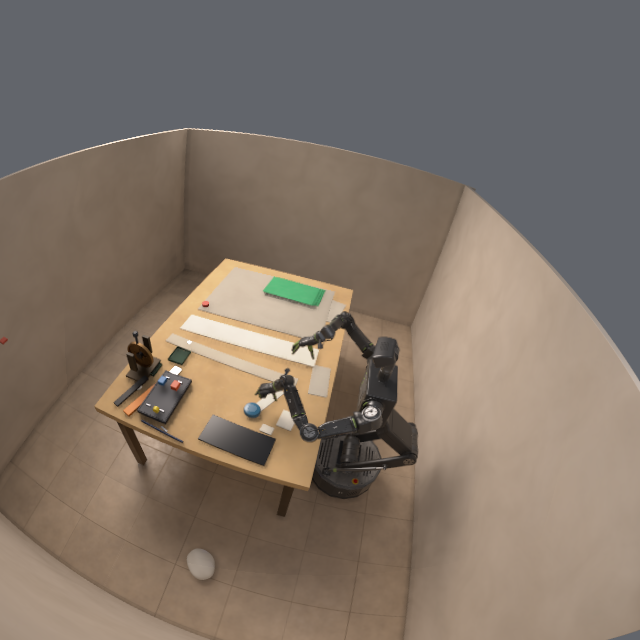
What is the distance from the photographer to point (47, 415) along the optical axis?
2025 mm

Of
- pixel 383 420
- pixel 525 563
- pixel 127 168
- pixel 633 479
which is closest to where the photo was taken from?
pixel 633 479

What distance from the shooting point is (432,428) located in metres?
2.369

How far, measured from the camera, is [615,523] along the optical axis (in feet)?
1.759

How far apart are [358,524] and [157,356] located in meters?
1.808

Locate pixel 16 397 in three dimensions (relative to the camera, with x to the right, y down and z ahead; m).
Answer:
(-2.335, 0.596, 1.678)

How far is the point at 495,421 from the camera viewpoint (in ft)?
4.922

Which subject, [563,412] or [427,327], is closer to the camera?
[563,412]

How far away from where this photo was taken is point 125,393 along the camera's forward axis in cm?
163.6

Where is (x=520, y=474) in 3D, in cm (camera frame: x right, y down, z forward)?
(88.0, 67.8, 112.7)

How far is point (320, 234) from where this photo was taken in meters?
3.602

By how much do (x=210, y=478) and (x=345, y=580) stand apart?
3.888 ft

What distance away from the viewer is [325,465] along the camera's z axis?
6.873ft

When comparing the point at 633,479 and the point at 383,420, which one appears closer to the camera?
the point at 633,479

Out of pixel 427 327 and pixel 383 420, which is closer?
pixel 383 420

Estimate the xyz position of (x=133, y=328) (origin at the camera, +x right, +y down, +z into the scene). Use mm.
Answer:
(-2004, 91, 3104)

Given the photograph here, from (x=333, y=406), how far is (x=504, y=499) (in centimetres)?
183.1

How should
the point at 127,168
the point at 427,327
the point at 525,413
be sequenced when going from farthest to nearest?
the point at 427,327 → the point at 127,168 → the point at 525,413

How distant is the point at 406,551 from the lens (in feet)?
6.052

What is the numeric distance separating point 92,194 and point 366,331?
3212 mm

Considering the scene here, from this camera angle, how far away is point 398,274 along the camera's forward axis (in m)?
3.699

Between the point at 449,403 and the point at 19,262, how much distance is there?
10.675 ft

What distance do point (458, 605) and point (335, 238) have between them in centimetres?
348.1
